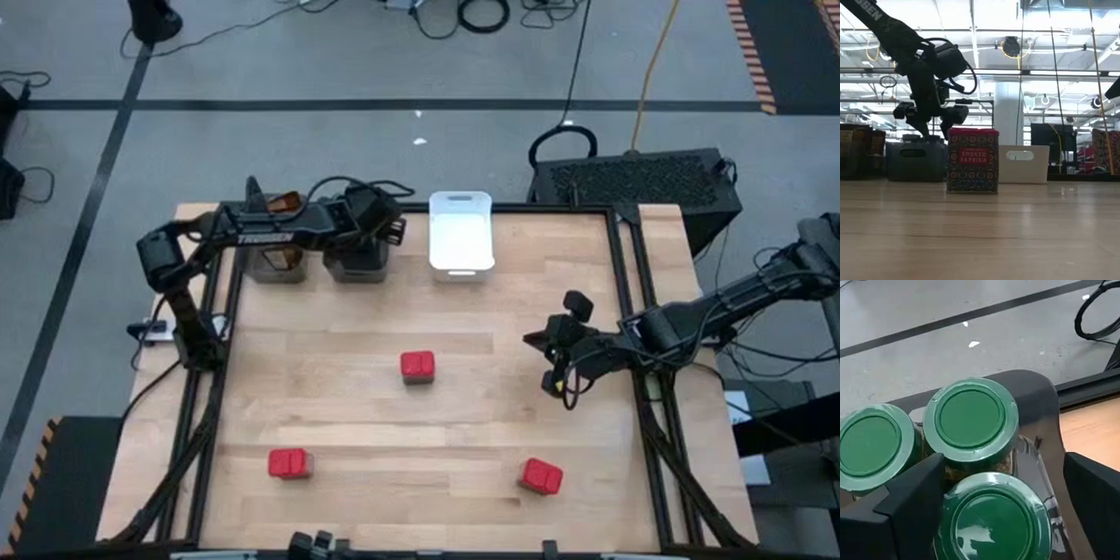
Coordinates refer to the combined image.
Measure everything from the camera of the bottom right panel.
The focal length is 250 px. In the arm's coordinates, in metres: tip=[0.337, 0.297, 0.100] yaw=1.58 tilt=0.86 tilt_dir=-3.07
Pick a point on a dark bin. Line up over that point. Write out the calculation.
Dark bin: at (1043, 396)
Going straight down, the gripper lands at: (1001, 466)
Offset right in the picture ≈ 0.027 m
Offset up in the picture ≈ 0.051 m
Picture right, in the arm's axes = (cos(yaw), sin(yaw)) = (cos(1.58), sin(1.58)) = (-0.009, 1.000)
Picture up, in the arm's axes = (-sin(yaw), cos(yaw)) = (-1.000, -0.009)
Move = offset right × picture right + offset up × picture up = 0.027 × (-0.009, 1.000) + 0.051 × (-1.000, -0.009) = (-0.051, 0.027) m
New position = tip + move = (0.337, 0.297) + (-0.051, 0.027) = (0.286, 0.324) m
Length of the move = √((-0.051)² + 0.027²) = 0.058 m
Lined up before the move (within 0.02 m)? 0.058 ≥ 0.02, so no
